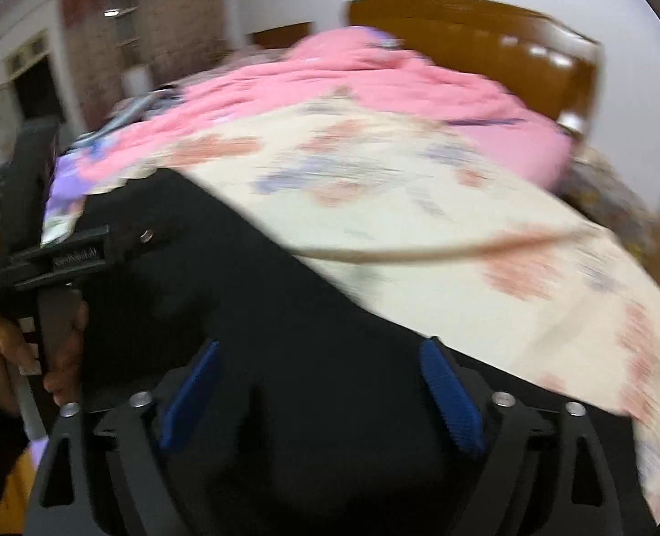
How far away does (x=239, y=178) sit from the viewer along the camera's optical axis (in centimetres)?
33.6

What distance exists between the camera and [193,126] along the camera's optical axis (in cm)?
60.5

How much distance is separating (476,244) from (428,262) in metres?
0.053

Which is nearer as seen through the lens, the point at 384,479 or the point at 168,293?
the point at 384,479

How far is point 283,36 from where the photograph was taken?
231.1cm

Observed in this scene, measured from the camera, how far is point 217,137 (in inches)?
16.29

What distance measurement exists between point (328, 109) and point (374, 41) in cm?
126.5

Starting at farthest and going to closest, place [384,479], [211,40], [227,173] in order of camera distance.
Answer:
[211,40]
[227,173]
[384,479]

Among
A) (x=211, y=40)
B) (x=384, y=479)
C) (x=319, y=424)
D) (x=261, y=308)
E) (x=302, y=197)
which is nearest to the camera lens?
(x=384, y=479)

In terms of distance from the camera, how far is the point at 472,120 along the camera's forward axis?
723 millimetres

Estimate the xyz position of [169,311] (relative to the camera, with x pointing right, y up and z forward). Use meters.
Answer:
(-0.119, -0.033, 0.183)

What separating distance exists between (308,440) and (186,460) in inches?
2.74

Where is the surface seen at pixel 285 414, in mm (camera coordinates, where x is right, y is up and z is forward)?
(-23, -78, 134)

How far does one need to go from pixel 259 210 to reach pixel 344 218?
0.090 metres

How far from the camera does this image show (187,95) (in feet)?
2.628

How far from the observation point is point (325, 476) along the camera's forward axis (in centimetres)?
10.9

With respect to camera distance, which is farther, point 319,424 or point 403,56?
point 403,56

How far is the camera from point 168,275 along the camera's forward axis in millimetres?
205

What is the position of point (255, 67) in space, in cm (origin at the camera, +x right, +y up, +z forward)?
(-33.2, 91.3, 100.7)

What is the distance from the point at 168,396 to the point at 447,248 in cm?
22.1

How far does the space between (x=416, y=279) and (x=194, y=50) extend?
4.519m

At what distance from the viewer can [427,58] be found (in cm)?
124.8

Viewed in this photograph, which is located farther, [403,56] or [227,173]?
[403,56]
